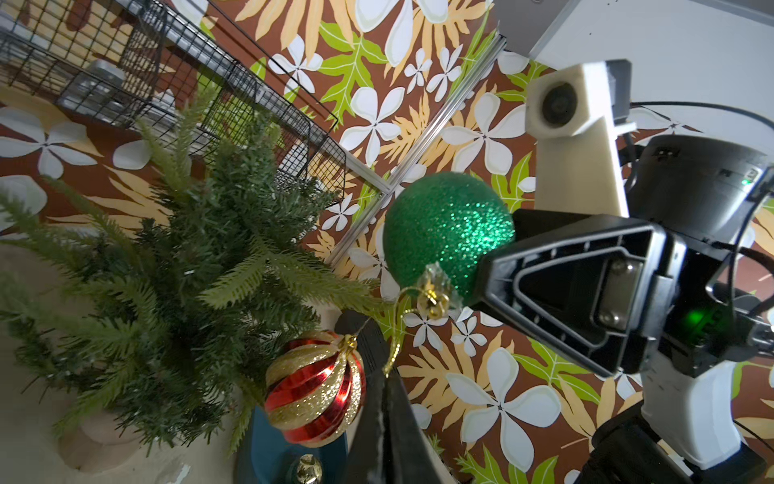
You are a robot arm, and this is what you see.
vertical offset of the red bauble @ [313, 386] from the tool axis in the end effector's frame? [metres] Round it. down 0.08 metres
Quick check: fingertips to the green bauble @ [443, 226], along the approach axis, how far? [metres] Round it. 0.03 metres
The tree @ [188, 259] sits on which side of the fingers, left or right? left
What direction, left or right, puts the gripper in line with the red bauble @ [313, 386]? left
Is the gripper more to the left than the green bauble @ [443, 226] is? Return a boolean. true
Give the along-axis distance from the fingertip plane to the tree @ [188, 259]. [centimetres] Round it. 9 centimetres
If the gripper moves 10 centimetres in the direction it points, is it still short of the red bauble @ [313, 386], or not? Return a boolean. false
